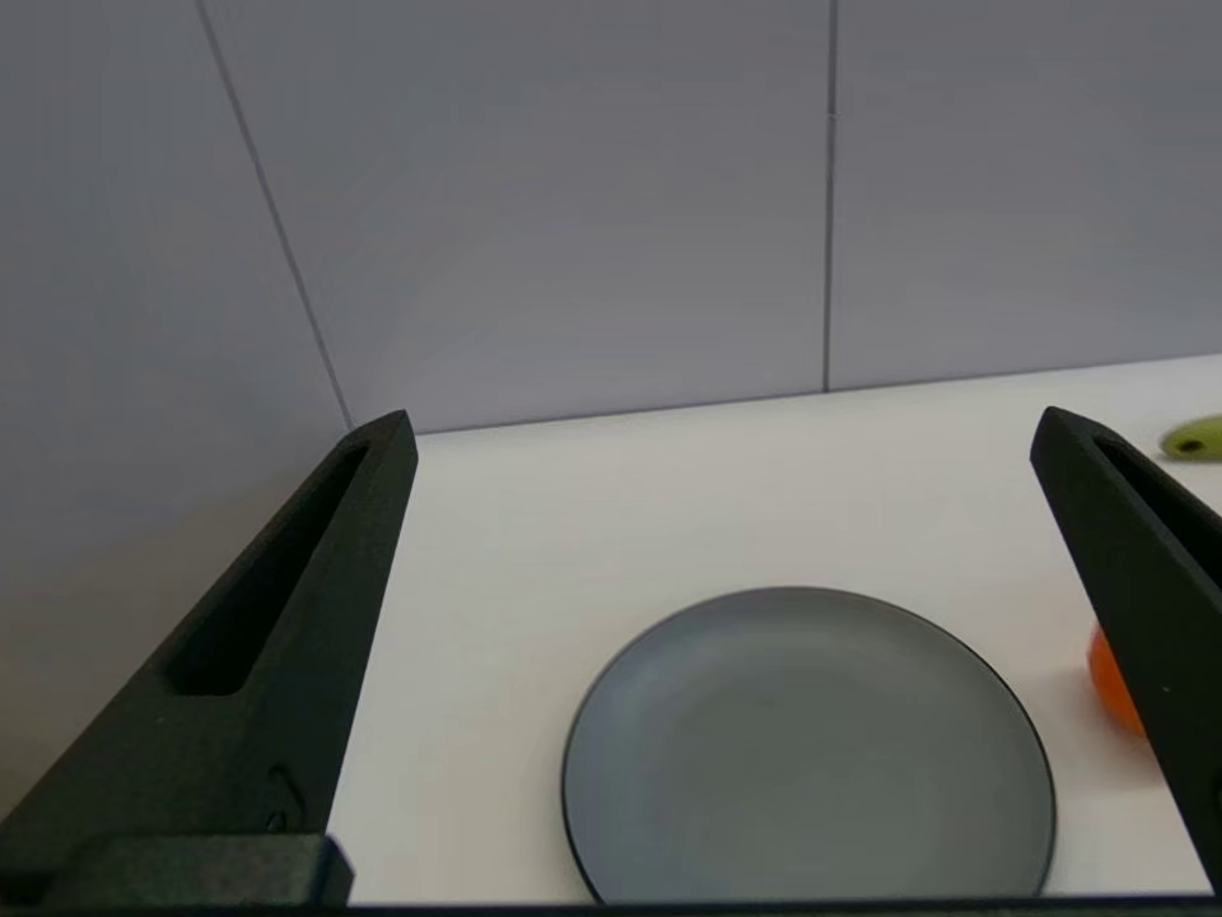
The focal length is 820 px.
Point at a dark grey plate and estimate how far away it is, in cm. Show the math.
Pixel: (806, 759)
Endpoints: (567, 747), (1038, 740)
Apparent size = sqrt((1038 - 567)^2 + (747 - 740)^2) = 471 px
Actual size ≈ 22.3 cm
Depth = focal length * actual size / apparent size = 820 * 22.3 / 471 = 38.8 cm
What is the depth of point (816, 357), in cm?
67.6
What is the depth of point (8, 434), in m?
0.673
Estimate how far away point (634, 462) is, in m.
0.638
